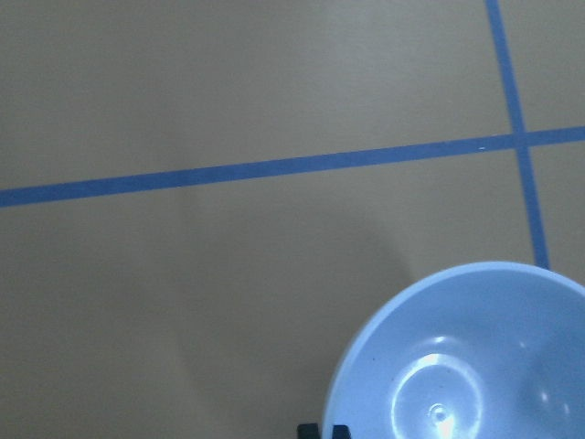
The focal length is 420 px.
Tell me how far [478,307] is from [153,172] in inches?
7.73

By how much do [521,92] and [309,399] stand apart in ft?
0.825

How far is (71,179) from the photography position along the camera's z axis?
0.251 meters

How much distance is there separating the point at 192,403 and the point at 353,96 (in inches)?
8.48

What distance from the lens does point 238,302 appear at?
0.837 feet

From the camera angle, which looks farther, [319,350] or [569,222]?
[569,222]

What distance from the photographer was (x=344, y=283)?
265 millimetres

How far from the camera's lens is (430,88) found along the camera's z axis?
28.9 cm

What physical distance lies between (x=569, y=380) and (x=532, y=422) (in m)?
0.029

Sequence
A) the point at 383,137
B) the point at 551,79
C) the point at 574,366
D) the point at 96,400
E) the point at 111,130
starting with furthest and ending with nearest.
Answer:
the point at 551,79 > the point at 383,137 > the point at 111,130 > the point at 96,400 > the point at 574,366

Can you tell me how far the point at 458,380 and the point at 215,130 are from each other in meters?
0.201

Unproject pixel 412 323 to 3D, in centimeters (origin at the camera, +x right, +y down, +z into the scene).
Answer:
(5.9, 5.0, 20.8)

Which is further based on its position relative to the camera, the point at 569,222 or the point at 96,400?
the point at 569,222

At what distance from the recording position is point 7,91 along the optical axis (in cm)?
25.4

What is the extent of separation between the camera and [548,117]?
297 millimetres

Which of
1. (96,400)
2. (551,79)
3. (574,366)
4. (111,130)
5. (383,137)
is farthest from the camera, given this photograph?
(551,79)

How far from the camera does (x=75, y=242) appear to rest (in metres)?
0.247

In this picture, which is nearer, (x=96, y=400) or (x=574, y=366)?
(x=574, y=366)

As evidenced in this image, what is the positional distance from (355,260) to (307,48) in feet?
0.469

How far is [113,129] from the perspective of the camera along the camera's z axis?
260 millimetres

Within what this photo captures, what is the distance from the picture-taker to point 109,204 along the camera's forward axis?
253mm

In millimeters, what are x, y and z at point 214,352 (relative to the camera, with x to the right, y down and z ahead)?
(-46, 77, 250)

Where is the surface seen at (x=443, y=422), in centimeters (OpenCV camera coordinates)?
(7.8, 10.5, 21.9)
